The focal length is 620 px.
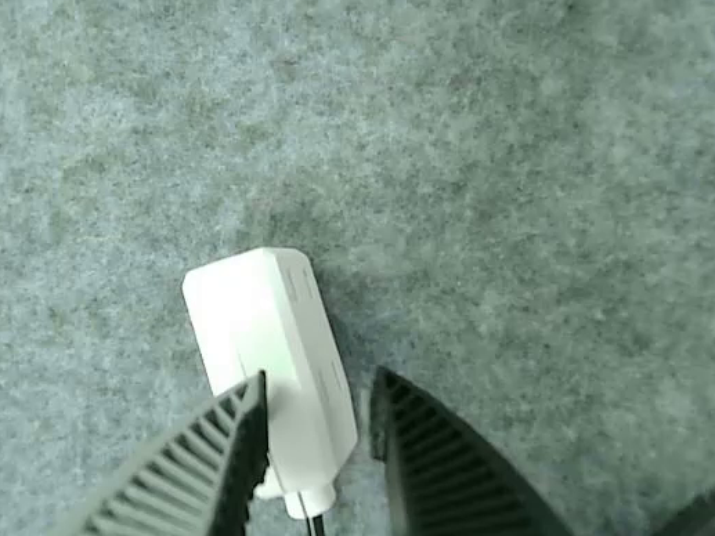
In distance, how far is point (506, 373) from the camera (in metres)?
0.149

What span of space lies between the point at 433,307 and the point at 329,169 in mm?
42

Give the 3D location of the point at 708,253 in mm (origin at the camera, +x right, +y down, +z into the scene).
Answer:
(82, -3, 149)

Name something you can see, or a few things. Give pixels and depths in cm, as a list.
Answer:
- white socket (260, 322): 12.8 cm
- grey table (562, 123): 15.2 cm

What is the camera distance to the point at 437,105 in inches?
6.02

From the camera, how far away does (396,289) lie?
15.0 centimetres

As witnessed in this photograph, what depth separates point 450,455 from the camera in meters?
0.103

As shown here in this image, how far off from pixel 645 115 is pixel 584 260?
37 millimetres

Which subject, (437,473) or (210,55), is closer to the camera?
(437,473)

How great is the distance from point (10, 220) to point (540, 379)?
0.440 feet

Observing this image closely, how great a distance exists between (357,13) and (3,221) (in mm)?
101

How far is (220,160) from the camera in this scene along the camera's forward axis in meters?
0.153

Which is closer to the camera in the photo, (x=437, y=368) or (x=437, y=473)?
(x=437, y=473)

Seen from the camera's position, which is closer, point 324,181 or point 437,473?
point 437,473

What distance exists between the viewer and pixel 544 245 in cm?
15.0

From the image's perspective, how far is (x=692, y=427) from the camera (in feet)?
0.482

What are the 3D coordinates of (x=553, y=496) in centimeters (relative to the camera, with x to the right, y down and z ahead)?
(4.6, 5.4, 14.7)

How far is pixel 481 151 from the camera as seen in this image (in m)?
0.152
